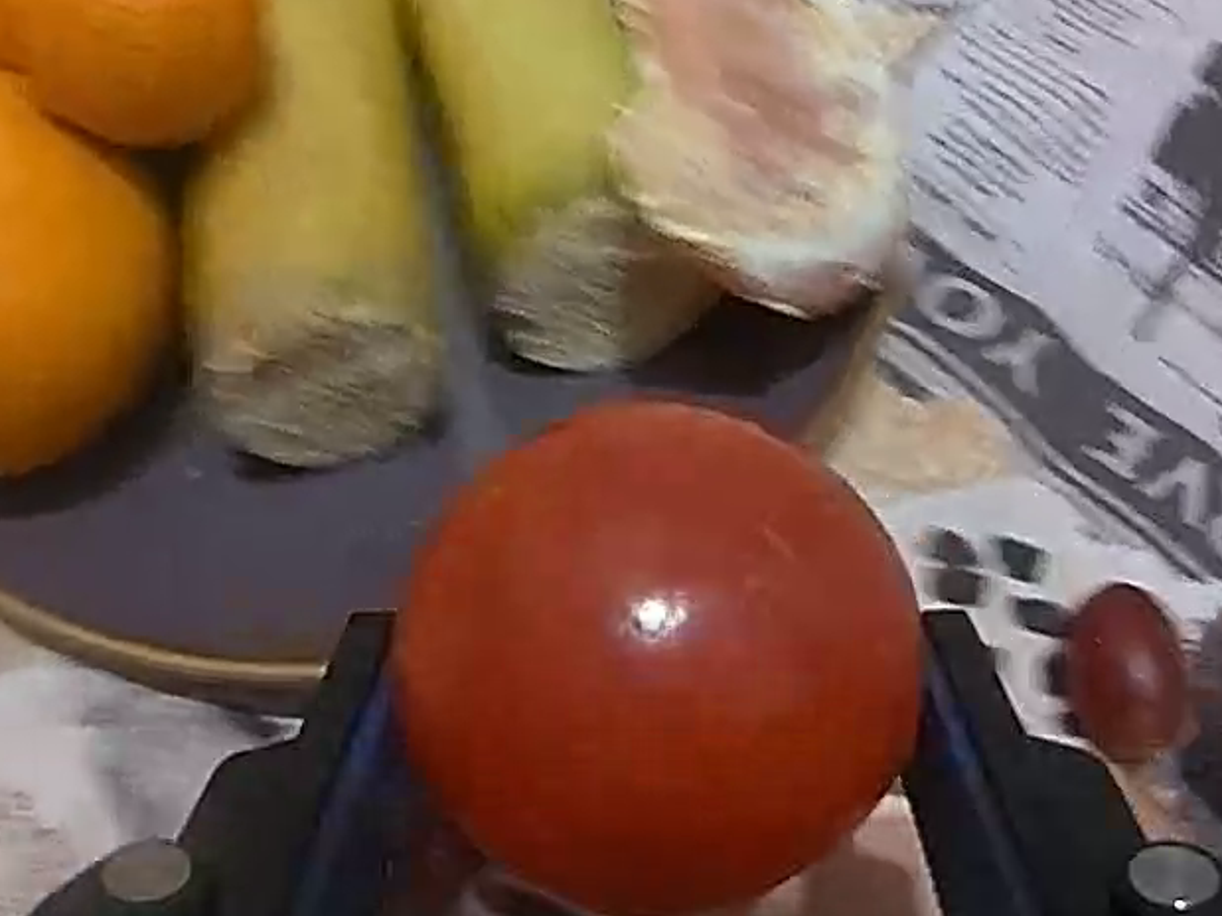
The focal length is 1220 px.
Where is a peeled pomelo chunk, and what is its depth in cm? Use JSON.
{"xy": [755, 99], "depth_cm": 18.4}
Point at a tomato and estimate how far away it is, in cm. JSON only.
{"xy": [660, 656], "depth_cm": 8.9}
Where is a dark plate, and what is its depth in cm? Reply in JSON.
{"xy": [192, 583], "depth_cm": 15.7}
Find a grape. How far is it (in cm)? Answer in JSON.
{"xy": [1130, 672], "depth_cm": 17.0}
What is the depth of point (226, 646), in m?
0.148
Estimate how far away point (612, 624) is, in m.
0.090
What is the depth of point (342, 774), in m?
0.088
